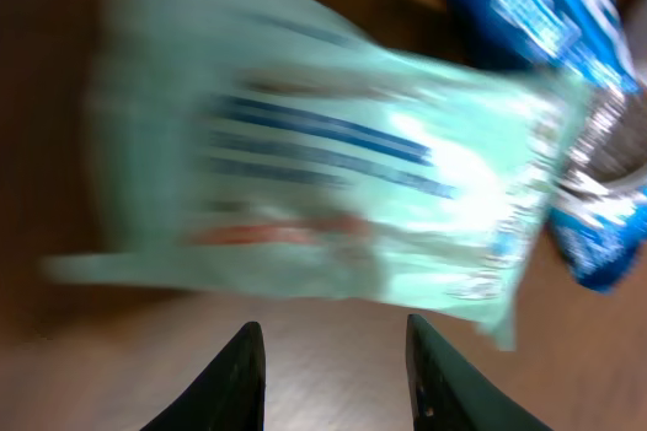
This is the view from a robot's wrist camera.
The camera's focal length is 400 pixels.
1. To stack the blue packet located at 538,26 on top of the pale green packet located at 326,167, which way across the picture must the blue packet located at 538,26 be moved, left or right?
left
2. Which thirds line could the blue packet located at 538,26 reach without crossing the centre of the frame: right or left?
right
